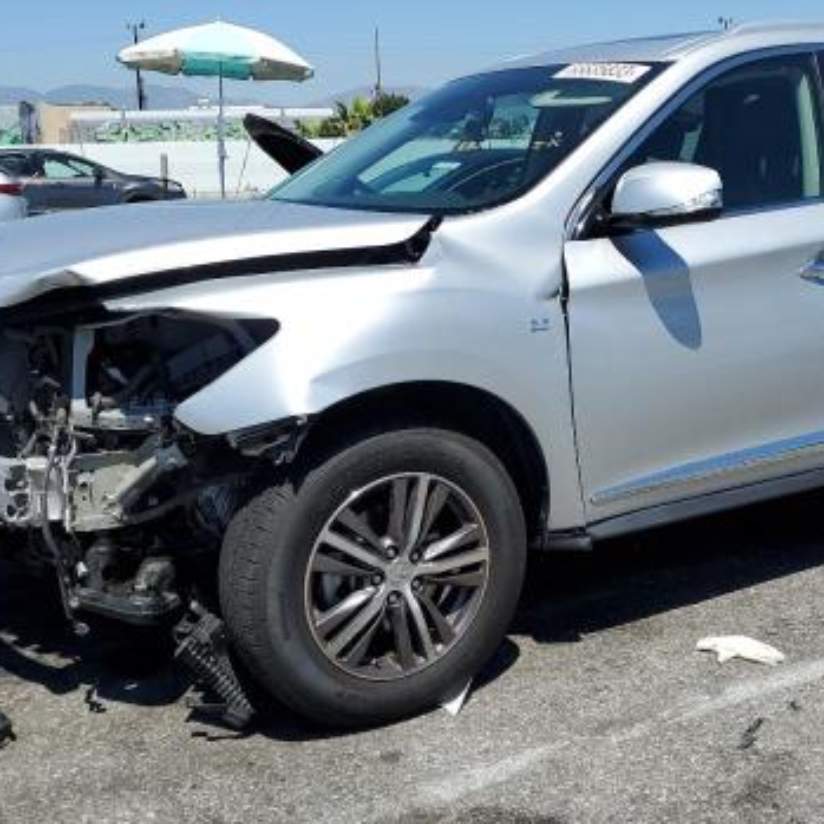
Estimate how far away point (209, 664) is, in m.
3.387
